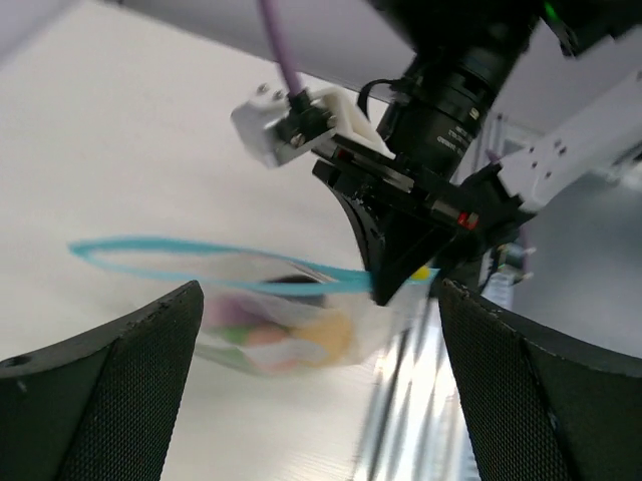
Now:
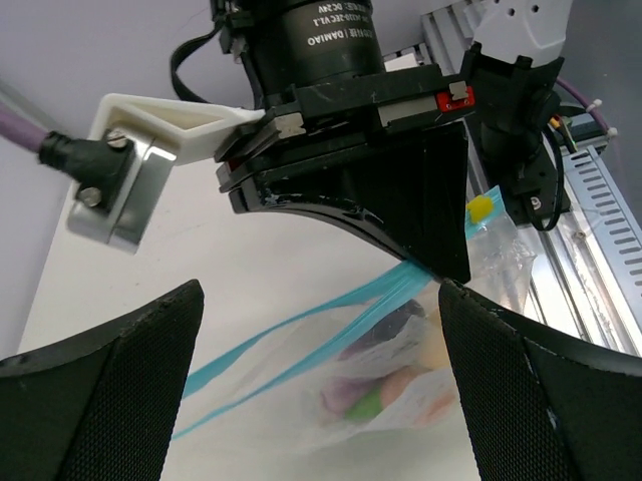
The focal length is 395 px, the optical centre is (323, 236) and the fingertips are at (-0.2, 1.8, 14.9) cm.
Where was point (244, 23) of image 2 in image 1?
[418, 95]
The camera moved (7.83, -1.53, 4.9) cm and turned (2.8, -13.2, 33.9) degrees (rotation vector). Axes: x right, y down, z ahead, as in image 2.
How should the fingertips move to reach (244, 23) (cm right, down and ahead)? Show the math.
In image 1: (418, 95)
Lens distortion: small
Without the rotation = (418, 95) rotated by (-2.8, 13.2, -33.9) degrees = (416, 51)
Parallax in x = 416 − 244 = 172 px
Pixels from centre = 416 − 323 = 93 px
Depth = (focal length × move right − pixels from centre × move ahead) ÷ parallax = (395 × 7.83 − 93 × 4.9) ÷ 172 = (3092.85 − 455.7) ÷ 172 = 2637.15 ÷ 172 = 15.3 cm
Right of the camera = (x − centre x) × depth ÷ focal length = (244 − 323) × 15.3 ÷ 395 = -3.1 cm
Down from the camera = (y − centre y) × depth ÷ focal length = (23 − 236) × 15.3 ÷ 395 = -8.3 cm
Offset = (right, down, depth) − fingertips = (-3.1, -8.3, 15.3) − (-0.2, 1.8, 14.9) = (-2.9, -10.1, 0.4) cm
Would the fingertips close on that exact spot? no
